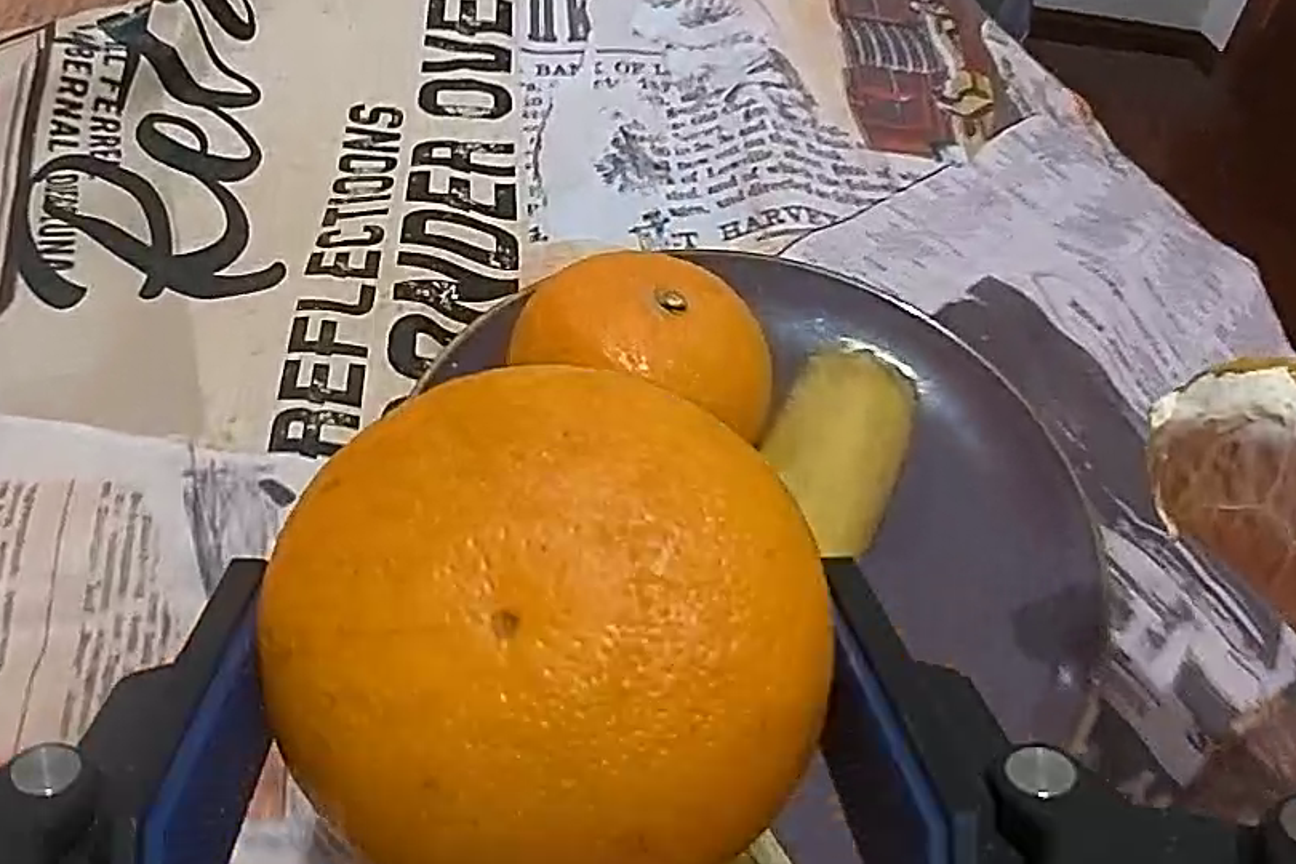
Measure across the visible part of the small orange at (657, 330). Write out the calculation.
Physical size ≈ 6.2 cm
Opposite edges: (532, 289), (770, 368)
Size in the image = √((770 − 532)² + (368 − 289)²) = 251 px
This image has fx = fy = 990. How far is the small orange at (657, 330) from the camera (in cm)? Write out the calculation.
Depth = focal length × physical size / size in the image = 990 × 6.2 / 251 = 24.5 cm
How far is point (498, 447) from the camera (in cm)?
9.7
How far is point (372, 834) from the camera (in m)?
0.086
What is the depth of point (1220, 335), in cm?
35.2
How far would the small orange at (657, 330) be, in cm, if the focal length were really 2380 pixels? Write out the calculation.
Depth = focal length × physical size / size in the image = 2380 × 6.2 / 251 = 58.8 cm
